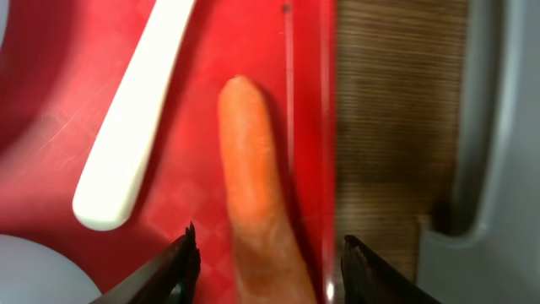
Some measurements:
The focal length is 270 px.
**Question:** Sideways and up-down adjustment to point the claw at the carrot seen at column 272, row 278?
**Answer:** right: 0.1 inches, down: 0.6 inches

